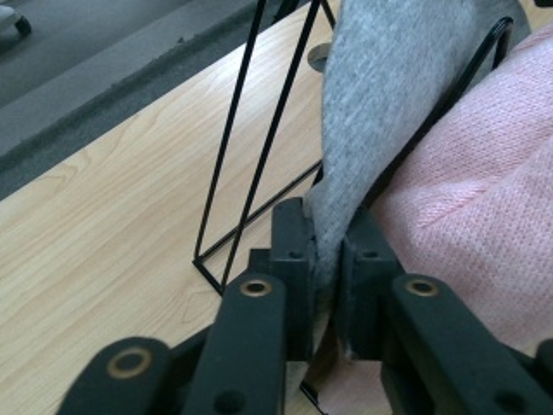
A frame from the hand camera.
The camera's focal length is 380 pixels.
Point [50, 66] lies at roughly 1.330 m from the camera.
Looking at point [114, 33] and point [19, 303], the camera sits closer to point [19, 303].
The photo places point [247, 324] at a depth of 0.060 m.
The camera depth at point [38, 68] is 1.327 m.
